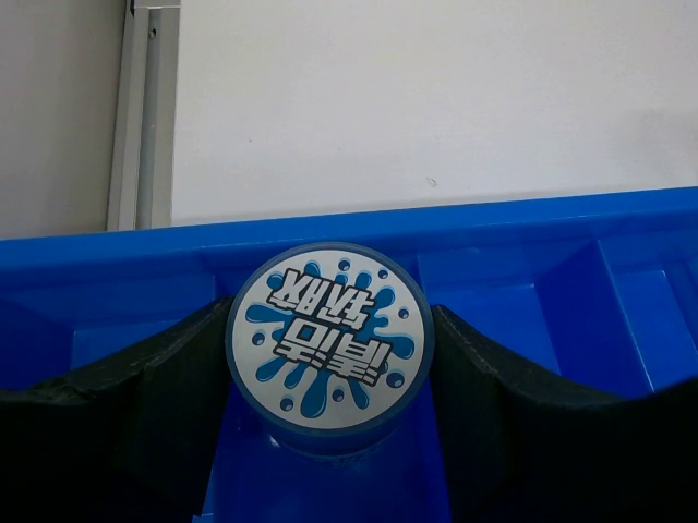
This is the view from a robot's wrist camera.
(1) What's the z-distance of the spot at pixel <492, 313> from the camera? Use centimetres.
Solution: 23.2 cm.
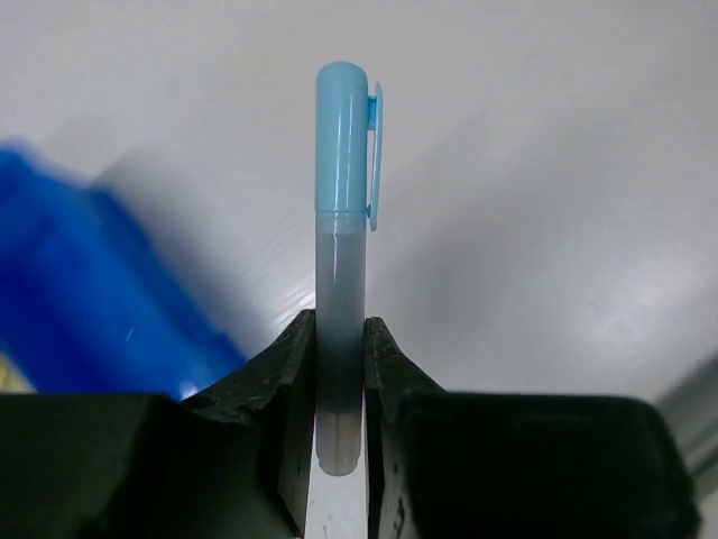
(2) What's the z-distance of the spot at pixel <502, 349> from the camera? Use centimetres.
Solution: 29.6 cm.
